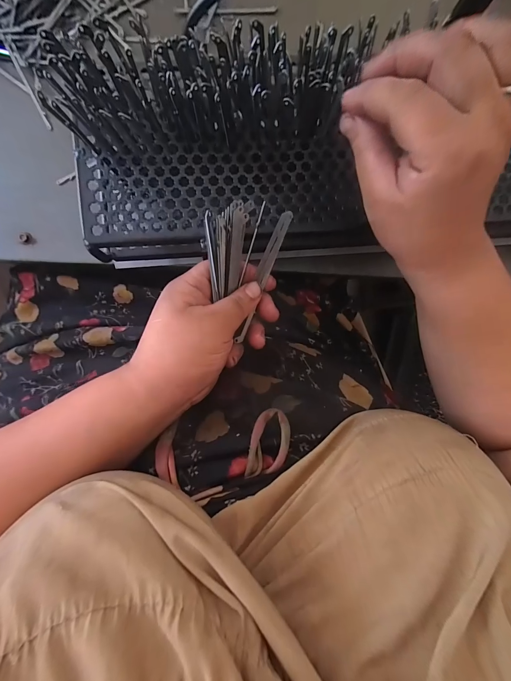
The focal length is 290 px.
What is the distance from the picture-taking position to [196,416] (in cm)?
23.6

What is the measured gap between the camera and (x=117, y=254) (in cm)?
26.5

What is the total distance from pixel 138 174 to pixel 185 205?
4.4 cm

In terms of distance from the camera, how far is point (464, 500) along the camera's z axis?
0.16m

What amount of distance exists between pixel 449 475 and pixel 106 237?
11.49 inches

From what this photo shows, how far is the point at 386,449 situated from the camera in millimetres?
189

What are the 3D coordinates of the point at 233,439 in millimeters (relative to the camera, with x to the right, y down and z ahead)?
(-16, 74, 216)

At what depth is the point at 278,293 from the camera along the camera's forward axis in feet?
1.15

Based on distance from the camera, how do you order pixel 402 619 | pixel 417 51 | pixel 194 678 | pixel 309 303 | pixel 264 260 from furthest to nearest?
pixel 309 303
pixel 264 260
pixel 417 51
pixel 402 619
pixel 194 678

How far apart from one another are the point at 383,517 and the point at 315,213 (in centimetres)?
21.9

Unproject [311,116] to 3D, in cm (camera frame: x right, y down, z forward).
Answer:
(4.6, -18.3, 23.4)

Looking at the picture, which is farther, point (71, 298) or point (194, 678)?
point (71, 298)

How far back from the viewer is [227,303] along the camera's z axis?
0.21 meters

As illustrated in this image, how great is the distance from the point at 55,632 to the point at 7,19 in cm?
51.2

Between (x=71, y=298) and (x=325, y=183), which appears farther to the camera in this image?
(x=71, y=298)

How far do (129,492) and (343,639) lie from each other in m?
0.12

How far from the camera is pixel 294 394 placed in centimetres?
24.4

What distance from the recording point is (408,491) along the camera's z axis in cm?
16.4

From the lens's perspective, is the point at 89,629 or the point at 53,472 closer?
the point at 89,629

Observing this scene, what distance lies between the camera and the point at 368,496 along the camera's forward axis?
16.7 cm

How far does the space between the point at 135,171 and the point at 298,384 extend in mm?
220

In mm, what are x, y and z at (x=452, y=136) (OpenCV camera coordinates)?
(98, -101, 143)

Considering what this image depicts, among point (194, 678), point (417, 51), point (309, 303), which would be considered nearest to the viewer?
point (194, 678)
